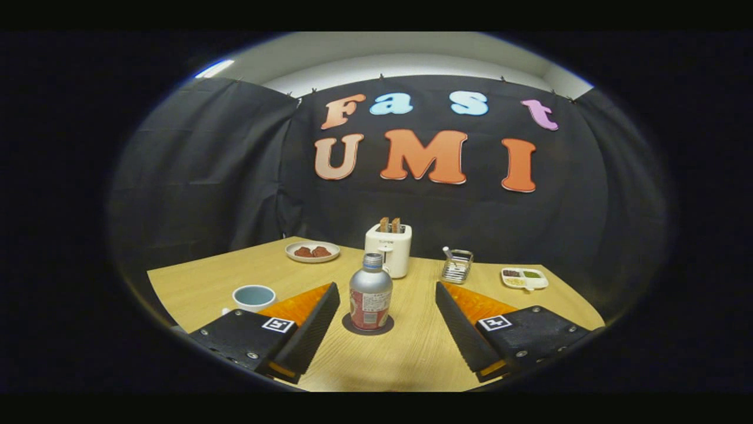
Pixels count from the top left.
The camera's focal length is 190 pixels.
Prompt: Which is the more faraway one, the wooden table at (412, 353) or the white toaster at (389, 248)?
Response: The white toaster.

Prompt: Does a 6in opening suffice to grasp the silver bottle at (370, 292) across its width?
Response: Yes.

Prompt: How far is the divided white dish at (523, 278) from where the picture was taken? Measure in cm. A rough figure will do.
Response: 49cm.

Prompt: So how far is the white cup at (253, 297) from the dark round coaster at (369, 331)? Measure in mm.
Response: 228mm.

